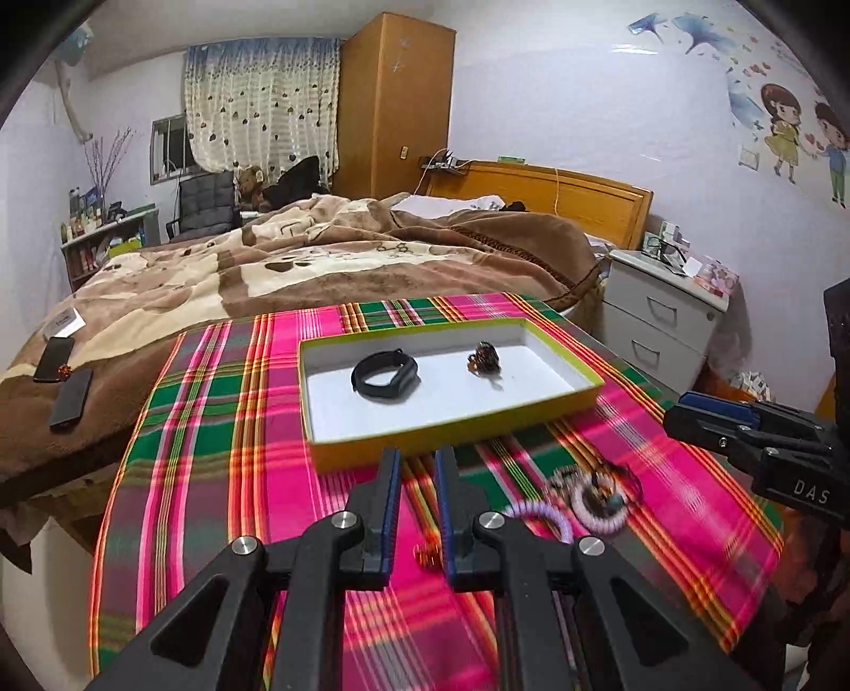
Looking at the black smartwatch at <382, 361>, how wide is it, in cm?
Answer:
6.5 cm
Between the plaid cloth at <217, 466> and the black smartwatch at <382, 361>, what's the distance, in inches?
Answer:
7.5 in
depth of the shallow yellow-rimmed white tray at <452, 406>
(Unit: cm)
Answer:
30.1 cm
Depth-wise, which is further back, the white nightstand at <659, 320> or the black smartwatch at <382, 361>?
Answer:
The white nightstand
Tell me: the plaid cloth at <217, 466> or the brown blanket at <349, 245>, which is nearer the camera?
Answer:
The plaid cloth
